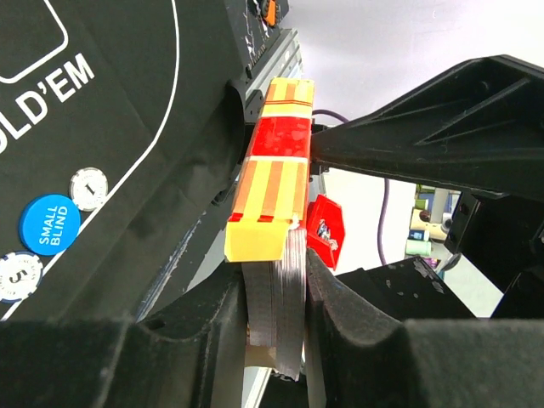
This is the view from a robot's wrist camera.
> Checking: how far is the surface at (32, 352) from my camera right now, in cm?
I'd estimate 3.2 centimetres.
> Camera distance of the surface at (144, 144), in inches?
It's roughly 15.4 inches from the lens.
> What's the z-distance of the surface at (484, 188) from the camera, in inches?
4.5 inches or so.
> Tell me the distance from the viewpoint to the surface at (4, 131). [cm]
The surface at (4, 131) sits about 26.3 centimetres away.
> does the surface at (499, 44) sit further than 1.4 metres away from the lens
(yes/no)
No
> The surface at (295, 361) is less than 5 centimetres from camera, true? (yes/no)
No
